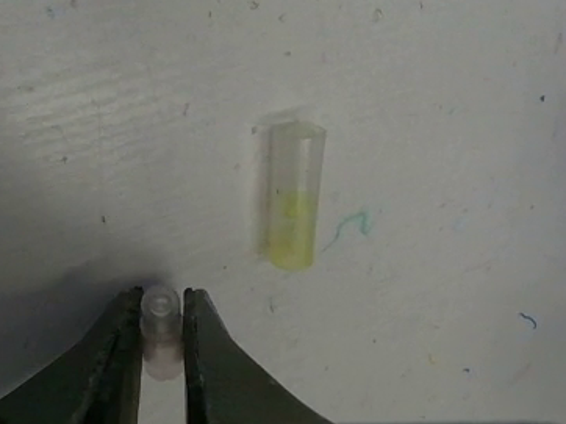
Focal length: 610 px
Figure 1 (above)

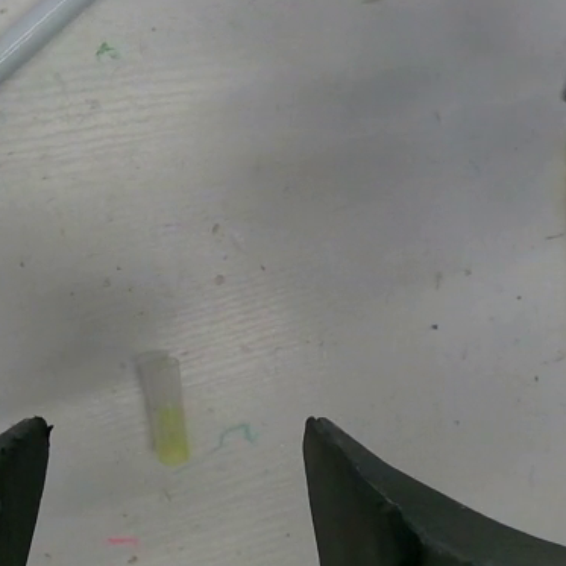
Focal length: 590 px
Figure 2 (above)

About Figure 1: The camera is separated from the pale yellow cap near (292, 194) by 165 mm.
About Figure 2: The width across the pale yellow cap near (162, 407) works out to 14 mm.
